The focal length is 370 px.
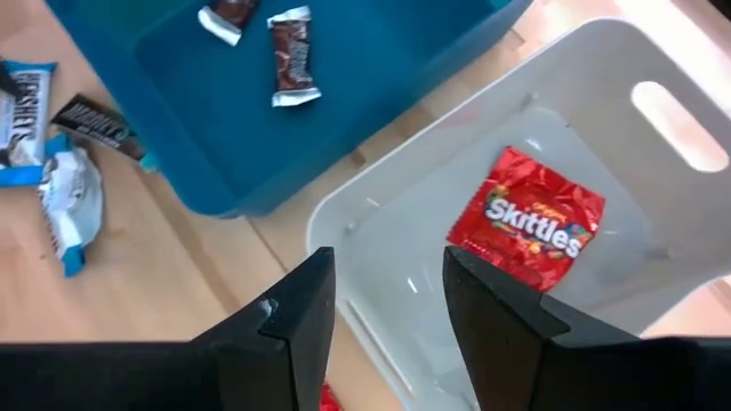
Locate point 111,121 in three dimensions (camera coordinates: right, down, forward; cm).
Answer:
(-16.8, -5.4, 24.5)

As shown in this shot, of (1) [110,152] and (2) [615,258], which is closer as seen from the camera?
(2) [615,258]

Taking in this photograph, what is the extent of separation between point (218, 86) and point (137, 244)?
0.122 metres

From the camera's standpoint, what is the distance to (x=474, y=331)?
8.7 cm

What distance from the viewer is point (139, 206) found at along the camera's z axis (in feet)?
0.816

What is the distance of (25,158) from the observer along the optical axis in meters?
0.246

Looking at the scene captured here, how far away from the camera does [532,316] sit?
2.62 inches

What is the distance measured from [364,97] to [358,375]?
0.596ft

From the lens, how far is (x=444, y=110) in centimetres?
25.8

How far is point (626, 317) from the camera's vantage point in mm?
190

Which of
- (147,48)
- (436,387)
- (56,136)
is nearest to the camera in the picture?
(436,387)

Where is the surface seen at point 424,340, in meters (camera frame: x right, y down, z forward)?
(0.037, 0.084, 0.228)

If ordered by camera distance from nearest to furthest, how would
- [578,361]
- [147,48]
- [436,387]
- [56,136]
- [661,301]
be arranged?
[578,361]
[661,301]
[436,387]
[56,136]
[147,48]

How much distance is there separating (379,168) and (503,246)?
0.098m

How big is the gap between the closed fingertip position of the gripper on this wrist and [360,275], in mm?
129

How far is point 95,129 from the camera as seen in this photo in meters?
0.241

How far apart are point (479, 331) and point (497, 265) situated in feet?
0.478

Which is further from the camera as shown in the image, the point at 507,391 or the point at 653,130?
the point at 653,130

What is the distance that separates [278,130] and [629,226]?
0.239 meters

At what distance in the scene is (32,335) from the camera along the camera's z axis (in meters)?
0.234

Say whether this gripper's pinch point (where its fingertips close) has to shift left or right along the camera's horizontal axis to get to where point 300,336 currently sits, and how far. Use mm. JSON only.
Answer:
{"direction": "left", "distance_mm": 21}

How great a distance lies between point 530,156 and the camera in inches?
9.65

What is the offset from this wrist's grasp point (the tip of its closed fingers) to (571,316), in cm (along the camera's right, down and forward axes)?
(2.7, 0.2, -4.2)

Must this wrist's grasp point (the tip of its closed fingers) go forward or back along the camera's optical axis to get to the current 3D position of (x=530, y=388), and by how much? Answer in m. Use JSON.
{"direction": "back", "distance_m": 0.044}

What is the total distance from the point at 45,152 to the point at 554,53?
323 millimetres

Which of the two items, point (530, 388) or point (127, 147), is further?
point (127, 147)

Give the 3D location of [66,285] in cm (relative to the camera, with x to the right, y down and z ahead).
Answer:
(-19.3, 5.4, 23.9)
